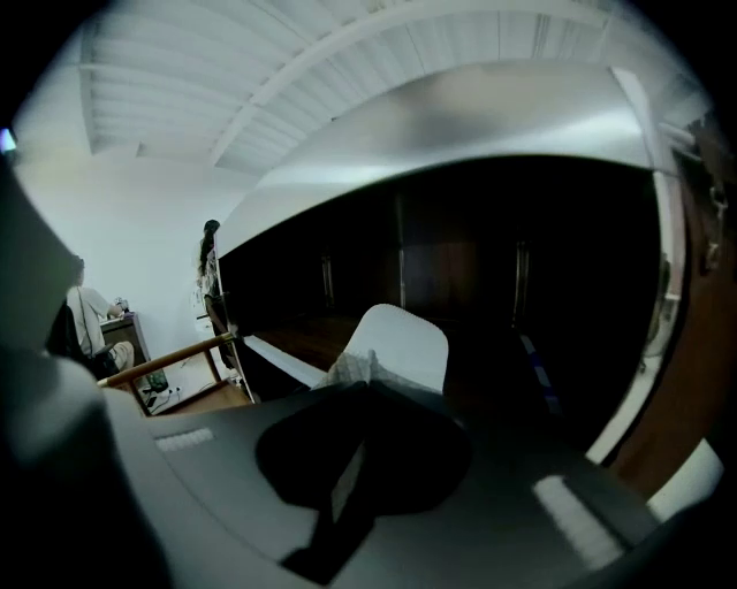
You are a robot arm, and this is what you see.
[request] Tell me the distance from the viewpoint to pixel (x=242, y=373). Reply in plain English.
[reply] Pixel (x=242, y=373) sits about 46.2 cm away.
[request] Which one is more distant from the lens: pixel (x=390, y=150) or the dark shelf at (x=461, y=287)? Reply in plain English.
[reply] The dark shelf at (x=461, y=287) lies farther out.
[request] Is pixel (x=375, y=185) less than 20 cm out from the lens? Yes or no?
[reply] yes
